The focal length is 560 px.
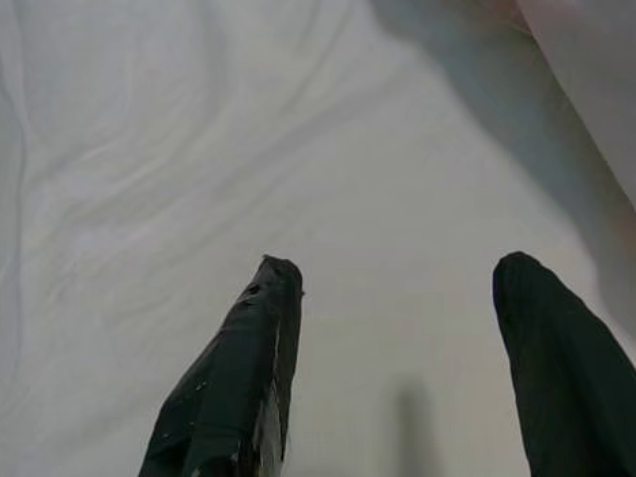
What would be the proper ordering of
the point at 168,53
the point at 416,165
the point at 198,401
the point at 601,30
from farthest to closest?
the point at 168,53 → the point at 416,165 → the point at 601,30 → the point at 198,401

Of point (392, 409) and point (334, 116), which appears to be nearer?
point (392, 409)

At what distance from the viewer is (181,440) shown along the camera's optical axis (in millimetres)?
65

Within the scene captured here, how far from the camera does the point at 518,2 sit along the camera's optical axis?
211mm

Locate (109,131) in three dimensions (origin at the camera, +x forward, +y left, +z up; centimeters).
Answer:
(32.7, 12.1, 6.2)

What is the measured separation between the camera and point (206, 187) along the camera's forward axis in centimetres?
27.2

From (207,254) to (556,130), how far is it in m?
0.155

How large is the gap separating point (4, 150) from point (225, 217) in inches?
7.87

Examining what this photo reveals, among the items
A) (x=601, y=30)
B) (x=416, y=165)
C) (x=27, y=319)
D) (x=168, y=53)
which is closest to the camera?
(x=601, y=30)

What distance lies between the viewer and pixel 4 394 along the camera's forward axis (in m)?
0.267

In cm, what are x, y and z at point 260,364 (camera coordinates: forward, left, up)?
(7.4, 0.7, -1.6)

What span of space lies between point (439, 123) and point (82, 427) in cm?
19.8

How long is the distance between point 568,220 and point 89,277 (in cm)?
21.9

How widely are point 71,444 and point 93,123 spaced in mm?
187

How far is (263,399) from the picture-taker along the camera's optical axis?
0.230 ft

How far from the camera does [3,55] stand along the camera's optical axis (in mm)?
432

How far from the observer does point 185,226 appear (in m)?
0.266

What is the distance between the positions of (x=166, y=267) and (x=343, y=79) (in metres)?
0.122

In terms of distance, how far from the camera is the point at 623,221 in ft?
0.597

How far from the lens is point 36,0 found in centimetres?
45.1

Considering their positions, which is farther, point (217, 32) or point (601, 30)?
point (217, 32)

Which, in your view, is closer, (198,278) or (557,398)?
(557,398)

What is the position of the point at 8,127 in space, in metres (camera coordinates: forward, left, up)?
(0.379, 0.207, 0.075)
